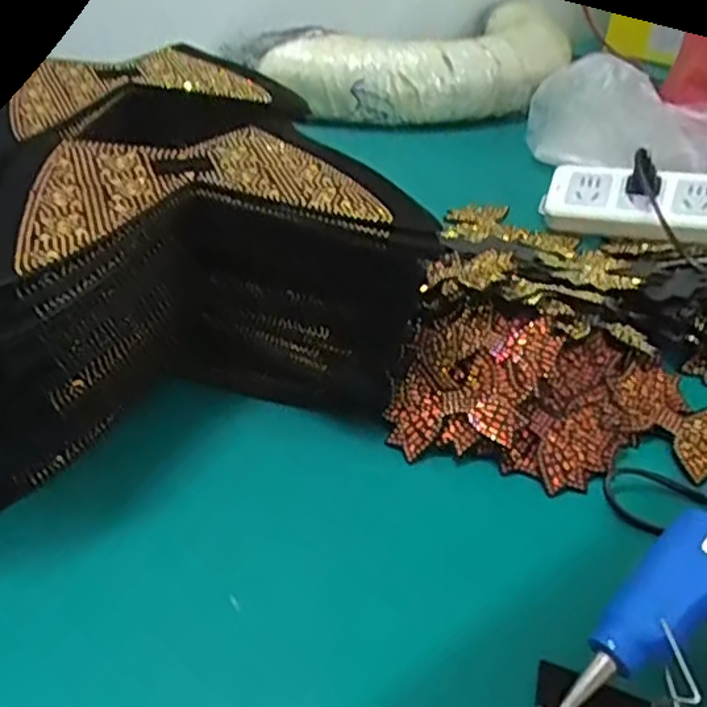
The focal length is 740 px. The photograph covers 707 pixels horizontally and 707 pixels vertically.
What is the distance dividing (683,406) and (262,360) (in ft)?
0.834

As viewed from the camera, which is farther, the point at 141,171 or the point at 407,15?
the point at 407,15

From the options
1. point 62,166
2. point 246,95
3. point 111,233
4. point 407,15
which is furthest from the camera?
point 407,15

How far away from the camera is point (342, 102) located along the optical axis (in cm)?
79.4

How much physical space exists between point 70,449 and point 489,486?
0.755ft

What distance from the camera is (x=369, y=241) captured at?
372mm

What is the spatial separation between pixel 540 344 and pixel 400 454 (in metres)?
0.103

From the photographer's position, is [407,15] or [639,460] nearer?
[639,460]

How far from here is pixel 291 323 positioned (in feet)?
1.429

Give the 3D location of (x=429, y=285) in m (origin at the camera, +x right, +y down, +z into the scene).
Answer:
(0.049, -0.043, 0.471)

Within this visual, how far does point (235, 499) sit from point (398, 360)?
12.4 cm

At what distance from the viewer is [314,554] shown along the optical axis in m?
0.401

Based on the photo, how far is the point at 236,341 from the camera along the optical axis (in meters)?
0.446

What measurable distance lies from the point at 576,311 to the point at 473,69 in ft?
1.457

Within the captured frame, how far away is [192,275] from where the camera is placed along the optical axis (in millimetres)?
440

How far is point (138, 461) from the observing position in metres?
0.417

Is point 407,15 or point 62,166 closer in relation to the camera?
point 62,166

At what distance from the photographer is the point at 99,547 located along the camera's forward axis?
0.400 metres

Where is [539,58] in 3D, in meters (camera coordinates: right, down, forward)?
(0.209, -0.333, 0.834)

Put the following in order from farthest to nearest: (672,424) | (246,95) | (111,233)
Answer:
(246,95) → (672,424) → (111,233)

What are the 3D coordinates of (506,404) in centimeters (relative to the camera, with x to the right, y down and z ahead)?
(8.5, 2.9, 41.3)

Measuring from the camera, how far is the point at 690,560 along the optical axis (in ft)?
0.924

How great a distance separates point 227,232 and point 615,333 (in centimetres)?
24.3
